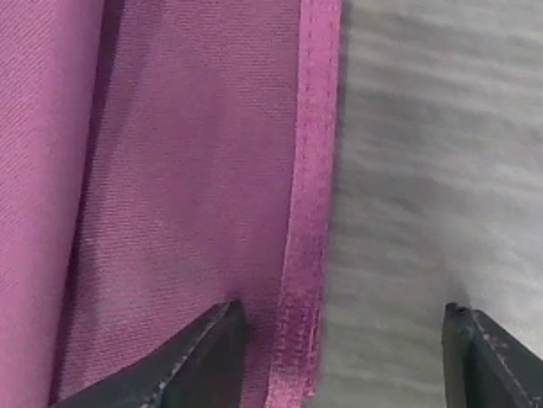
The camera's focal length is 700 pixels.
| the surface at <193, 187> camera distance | 15.4 centimeters |
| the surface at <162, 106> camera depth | 15.3 centimeters |
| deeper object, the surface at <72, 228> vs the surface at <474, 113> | The surface at <72, 228> |
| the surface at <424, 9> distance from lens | 13.6 centimeters |
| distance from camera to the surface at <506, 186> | 13.9 centimeters |
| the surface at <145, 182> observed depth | 15.6 centimeters |
